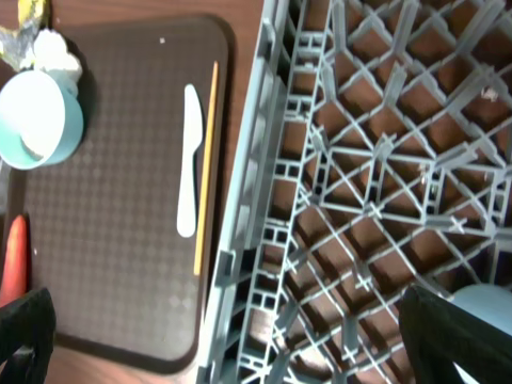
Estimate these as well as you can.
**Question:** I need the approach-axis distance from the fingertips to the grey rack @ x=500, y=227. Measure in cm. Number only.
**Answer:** 18.1

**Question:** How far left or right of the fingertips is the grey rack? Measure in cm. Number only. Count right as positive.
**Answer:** 22.7

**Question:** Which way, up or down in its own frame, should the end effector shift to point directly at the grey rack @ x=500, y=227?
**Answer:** down

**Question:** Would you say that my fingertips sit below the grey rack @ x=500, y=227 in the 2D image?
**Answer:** yes

